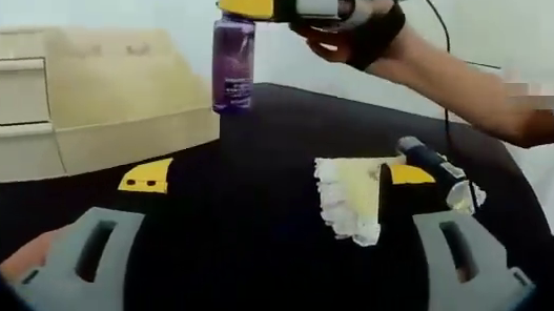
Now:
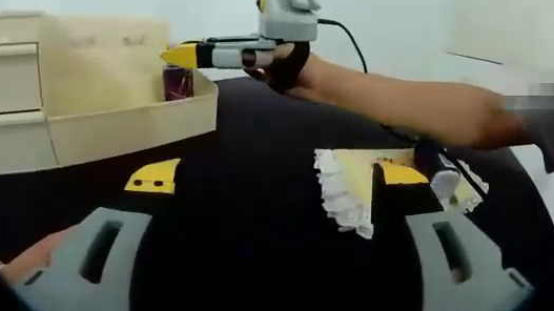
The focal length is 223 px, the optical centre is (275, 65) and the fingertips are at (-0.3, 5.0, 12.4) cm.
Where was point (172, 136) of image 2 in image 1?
[177, 144]
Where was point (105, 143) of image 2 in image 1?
[111, 152]
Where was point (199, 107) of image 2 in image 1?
[202, 116]
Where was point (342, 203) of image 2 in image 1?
[339, 212]
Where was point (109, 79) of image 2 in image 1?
[113, 89]
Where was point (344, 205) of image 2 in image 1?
[341, 214]
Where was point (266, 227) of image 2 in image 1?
[265, 234]
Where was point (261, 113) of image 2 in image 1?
[263, 123]
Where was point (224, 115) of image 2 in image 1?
[226, 124]
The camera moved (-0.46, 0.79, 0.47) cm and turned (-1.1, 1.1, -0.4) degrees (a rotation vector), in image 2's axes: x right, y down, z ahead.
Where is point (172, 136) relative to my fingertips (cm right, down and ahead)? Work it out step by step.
Same point in image 1: (177, 144)
Lens distortion: too large to triangulate
Estimated depth ≈ 23.3 cm
Right of the camera ≈ -12.1 cm
Down from the camera ≈ 8.4 cm
Offset = (right, down, depth) − fingertips = (-12.1, 8.4, 23.3) − (-0.3, 5.0, 12.4) = (-11.8, 3.4, 10.9) cm
Would closing now pinch that exact spot? no
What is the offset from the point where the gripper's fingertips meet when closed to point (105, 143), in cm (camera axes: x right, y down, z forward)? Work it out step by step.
Same point in image 1: (111, 152)
Lens distortion: too large to triangulate
Estimated depth ≈ 16.4 cm
Right of the camera ≈ -17.0 cm
Down from the camera ≈ 7.8 cm
Offset = (right, down, depth) − fingertips = (-17.0, 7.8, 16.4) − (-0.3, 5.0, 12.4) = (-16.7, 2.8, 4.0) cm
Would closing now pinch that exact spot? no
